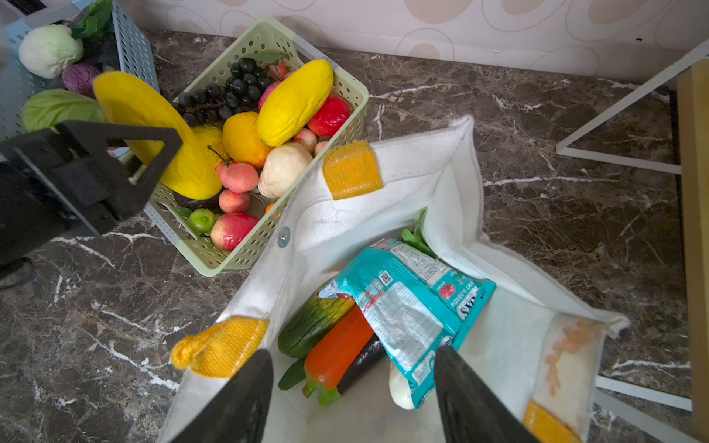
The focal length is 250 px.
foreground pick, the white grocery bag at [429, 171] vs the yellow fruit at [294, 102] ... The white grocery bag.
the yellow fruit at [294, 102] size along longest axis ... 12.3 centimeters.
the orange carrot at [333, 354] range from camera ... 26.0 centimeters.
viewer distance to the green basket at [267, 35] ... 37.8 centimeters.
